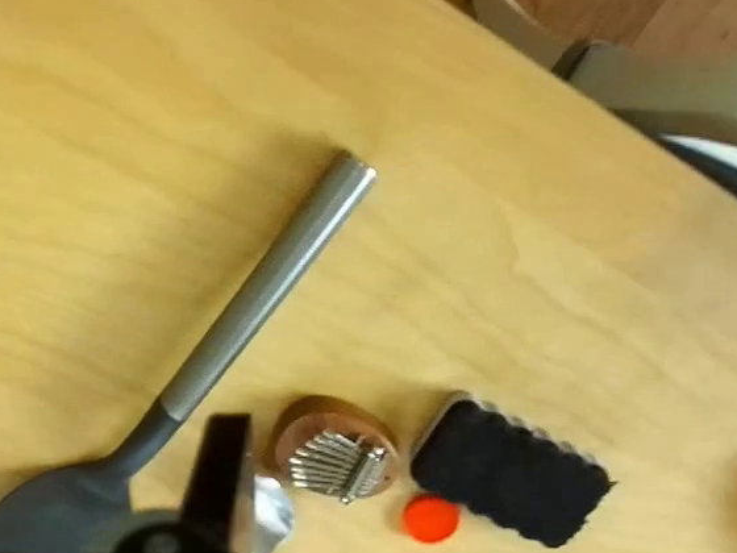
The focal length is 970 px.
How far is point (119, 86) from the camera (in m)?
0.44
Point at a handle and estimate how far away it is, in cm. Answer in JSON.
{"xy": [350, 177], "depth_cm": 45.1}
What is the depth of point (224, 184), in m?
0.46
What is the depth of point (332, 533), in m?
0.56
